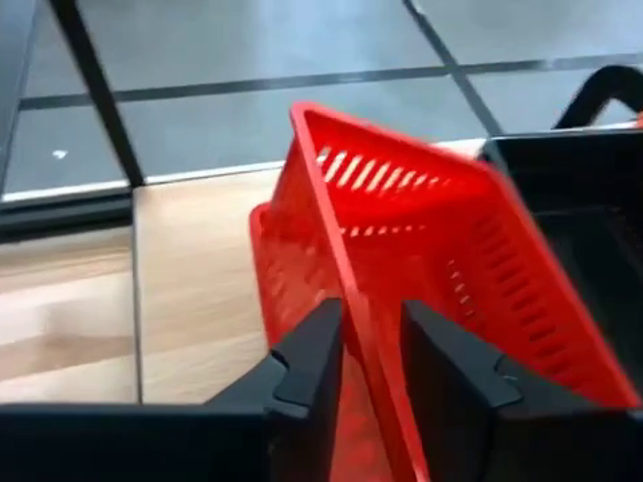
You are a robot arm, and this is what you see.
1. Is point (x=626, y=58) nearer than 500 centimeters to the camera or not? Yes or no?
yes
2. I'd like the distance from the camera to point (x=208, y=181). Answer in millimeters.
The depth is 293 millimeters.
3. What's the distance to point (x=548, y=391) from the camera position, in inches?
Roughly 2.3 inches.
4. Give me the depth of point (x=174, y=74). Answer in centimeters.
172.9 centimeters or so.
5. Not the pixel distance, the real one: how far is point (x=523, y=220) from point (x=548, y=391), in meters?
Somewhere around 0.156 meters.
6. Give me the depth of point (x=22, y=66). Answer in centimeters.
Its depth is about 12.6 centimeters.
